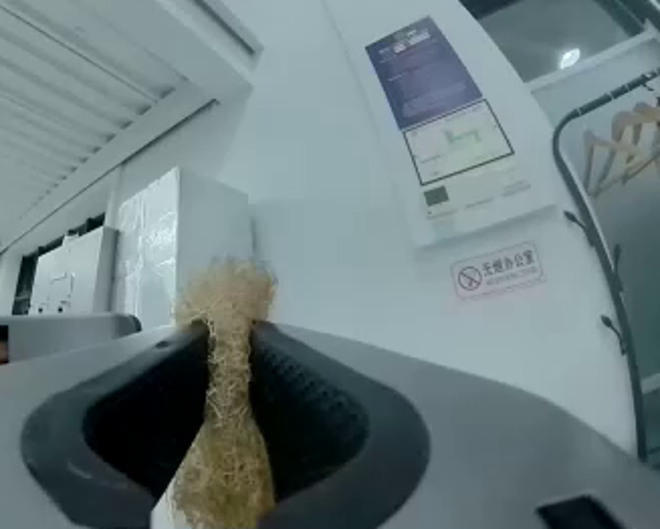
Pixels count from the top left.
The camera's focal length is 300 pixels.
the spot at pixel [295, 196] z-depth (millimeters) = 1182
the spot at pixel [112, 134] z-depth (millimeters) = 1734
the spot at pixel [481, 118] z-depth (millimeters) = 904
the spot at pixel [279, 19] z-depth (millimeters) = 1372
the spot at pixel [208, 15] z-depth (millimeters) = 1090
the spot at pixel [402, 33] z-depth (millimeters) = 1039
